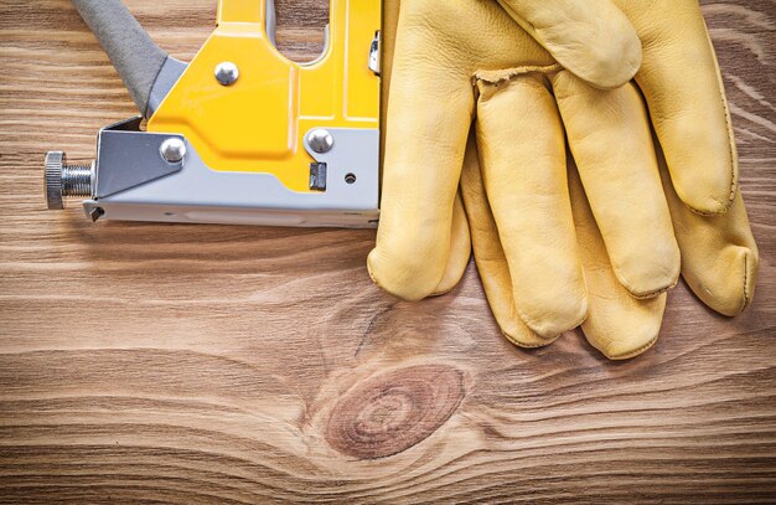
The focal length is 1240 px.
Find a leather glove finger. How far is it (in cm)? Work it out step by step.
Pixel: (531, 200)
Edge pixels: (508, 78), (558, 334)
Span in pixels = sqrt((558 - 508)^2 + (334 - 78)^2) = 261 px
Actual span ≈ 8.3 cm
Depth = focal length * actual span / span in pixels = 1240 * 8.3 / 261 = 39.4 cm
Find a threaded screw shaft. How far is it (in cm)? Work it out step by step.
Pixel: (66, 180)
Edge pixels: (45, 175), (91, 186)
Span in pixels = sqrt((91 - 45)^2 + (186 - 175)^2) = 47 px
Actual span ≈ 1.5 cm
Depth = focal length * actual span / span in pixels = 1240 * 1.5 / 47 = 39.6 cm
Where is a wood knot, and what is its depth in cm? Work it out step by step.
Pixel: (394, 411)
Edge pixels: (329, 441), (462, 379)
Span in pixels = sqrt((462 - 329)^2 + (441 - 379)^2) = 147 px
Actual span ≈ 5.0 cm
Depth = focal length * actual span / span in pixels = 1240 * 5.0 / 147 = 42.2 cm
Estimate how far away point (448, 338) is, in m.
0.42
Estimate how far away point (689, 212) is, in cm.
40.7
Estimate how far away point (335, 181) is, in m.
0.40
